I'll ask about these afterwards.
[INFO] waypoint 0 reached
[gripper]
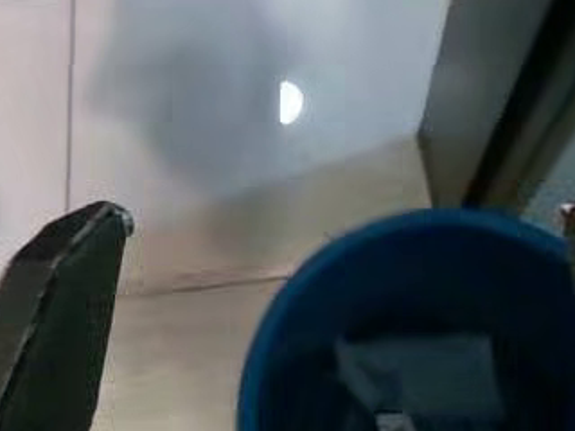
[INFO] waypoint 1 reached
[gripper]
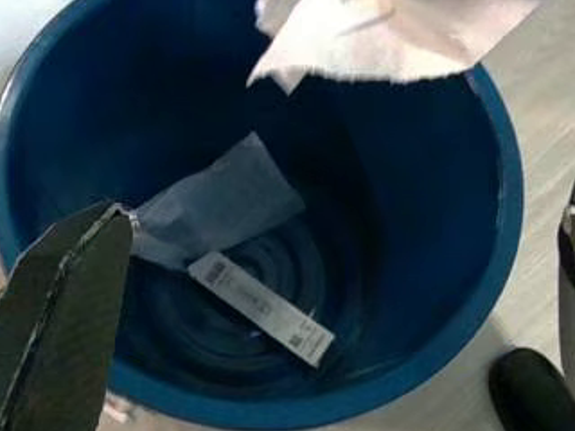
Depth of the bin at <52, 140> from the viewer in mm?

434 millimeters

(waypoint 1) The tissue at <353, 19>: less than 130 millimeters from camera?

No

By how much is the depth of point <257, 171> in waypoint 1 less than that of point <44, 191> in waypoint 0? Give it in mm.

210 millimeters

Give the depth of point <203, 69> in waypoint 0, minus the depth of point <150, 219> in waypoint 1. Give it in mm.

281 millimeters

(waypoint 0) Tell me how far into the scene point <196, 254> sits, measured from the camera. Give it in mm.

827 millimeters

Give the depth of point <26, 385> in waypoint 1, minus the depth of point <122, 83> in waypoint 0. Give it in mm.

-815 millimeters

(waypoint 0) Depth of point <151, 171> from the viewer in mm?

855 millimeters

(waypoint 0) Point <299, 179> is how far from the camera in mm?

848 millimeters

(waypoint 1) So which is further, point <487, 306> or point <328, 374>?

Point <328, 374>

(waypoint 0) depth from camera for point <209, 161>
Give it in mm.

857 millimeters

